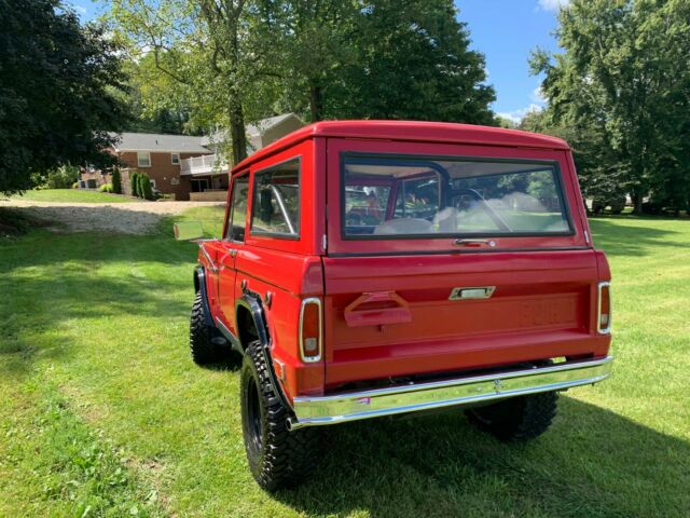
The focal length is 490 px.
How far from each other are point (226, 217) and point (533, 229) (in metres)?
2.64

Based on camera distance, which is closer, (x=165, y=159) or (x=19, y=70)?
(x=19, y=70)

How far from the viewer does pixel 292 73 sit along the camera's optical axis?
19094mm

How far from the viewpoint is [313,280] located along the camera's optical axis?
224cm

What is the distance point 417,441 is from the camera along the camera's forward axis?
3445 millimetres

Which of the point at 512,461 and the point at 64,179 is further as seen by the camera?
the point at 64,179

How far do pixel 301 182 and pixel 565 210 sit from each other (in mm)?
1620

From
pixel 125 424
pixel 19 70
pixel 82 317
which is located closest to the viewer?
pixel 125 424

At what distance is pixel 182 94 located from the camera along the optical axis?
20.1 m

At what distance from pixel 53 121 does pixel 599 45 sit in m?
34.7

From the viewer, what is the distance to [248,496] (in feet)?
9.30

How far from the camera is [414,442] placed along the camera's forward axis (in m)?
3.43

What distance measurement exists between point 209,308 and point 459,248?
281 centimetres

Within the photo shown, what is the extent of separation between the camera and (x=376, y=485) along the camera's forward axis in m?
2.93

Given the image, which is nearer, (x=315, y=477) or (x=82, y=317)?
(x=315, y=477)

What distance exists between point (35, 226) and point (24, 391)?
14178 mm

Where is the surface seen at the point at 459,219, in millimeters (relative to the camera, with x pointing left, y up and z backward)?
(-660, 226, -2807)

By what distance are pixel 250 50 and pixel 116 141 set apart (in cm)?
595

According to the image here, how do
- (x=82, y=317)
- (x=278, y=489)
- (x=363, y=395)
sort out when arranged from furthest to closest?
1. (x=82, y=317)
2. (x=278, y=489)
3. (x=363, y=395)

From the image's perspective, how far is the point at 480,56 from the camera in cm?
2503

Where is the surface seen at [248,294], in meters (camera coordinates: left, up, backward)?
(0.61, -0.22, -3.09)

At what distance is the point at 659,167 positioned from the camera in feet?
110

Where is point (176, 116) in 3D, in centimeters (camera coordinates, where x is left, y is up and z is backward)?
(2106, 1783, -6091)
